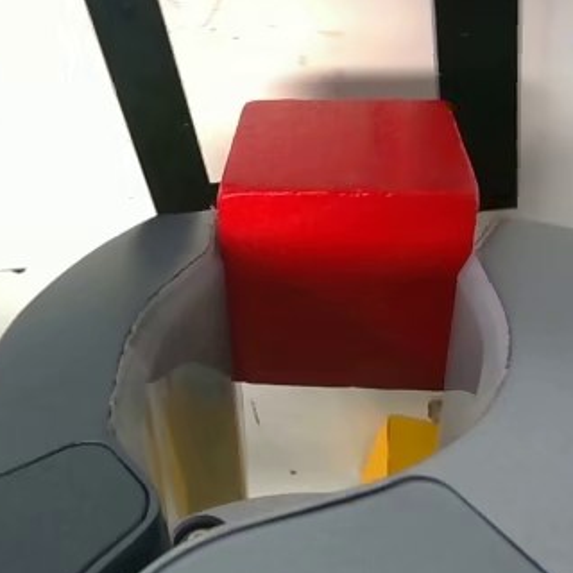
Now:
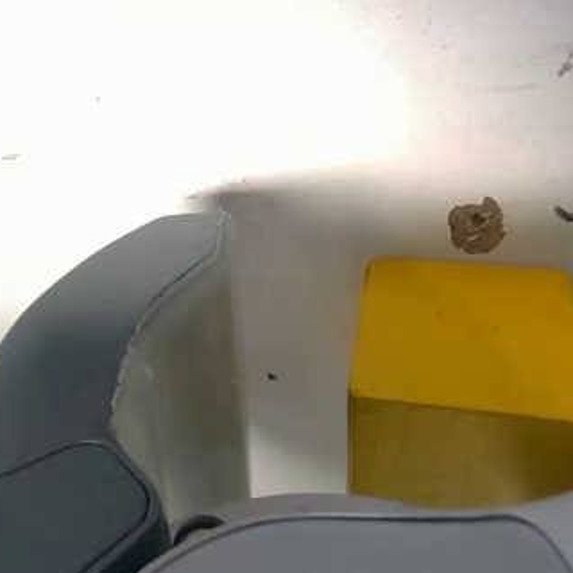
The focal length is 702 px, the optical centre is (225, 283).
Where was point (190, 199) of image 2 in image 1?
hidden
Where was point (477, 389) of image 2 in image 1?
hidden
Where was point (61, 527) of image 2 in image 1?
on the gripper
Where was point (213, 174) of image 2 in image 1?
hidden
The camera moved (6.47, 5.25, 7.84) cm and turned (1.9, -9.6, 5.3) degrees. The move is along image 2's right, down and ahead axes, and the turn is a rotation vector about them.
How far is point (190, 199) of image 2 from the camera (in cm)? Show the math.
In image 1: hidden, so can't triangulate
Depth by eye ≈ 15.0 cm
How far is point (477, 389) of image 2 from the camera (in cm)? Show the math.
In image 1: hidden, so can't triangulate
Depth by eye ≈ 11.2 cm
